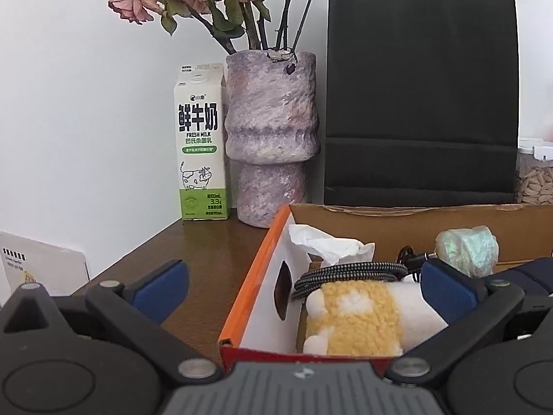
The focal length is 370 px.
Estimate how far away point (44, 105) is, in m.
0.683
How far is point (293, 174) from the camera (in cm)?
50.3
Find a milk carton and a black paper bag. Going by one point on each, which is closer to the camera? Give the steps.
Milk carton: at (200, 83), depth ≈ 50.7 cm
Black paper bag: at (420, 123), depth ≈ 44.5 cm
Compare the depths: 44.5 < 50.7
Closer to the camera: black paper bag
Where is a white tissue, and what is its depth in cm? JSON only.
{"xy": [333, 251], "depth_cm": 30.1}
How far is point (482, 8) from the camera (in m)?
0.397
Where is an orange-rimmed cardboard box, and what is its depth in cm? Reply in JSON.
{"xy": [263, 322], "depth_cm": 20.0}
